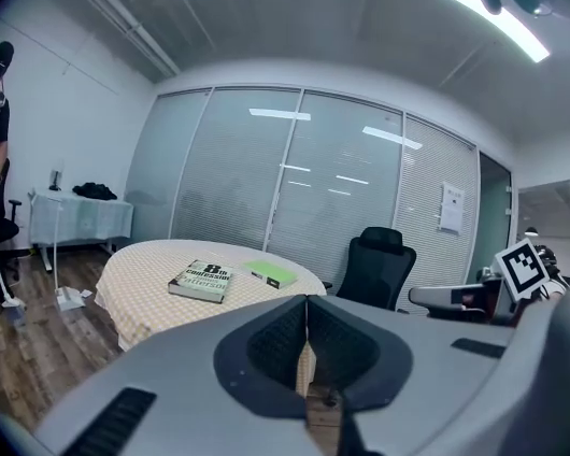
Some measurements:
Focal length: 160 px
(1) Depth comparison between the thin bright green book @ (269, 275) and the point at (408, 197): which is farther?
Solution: The point at (408, 197)
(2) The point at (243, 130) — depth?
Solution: 4.8 feet
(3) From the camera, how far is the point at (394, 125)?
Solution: 4.1 feet
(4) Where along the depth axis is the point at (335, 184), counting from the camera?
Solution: 4.5 feet
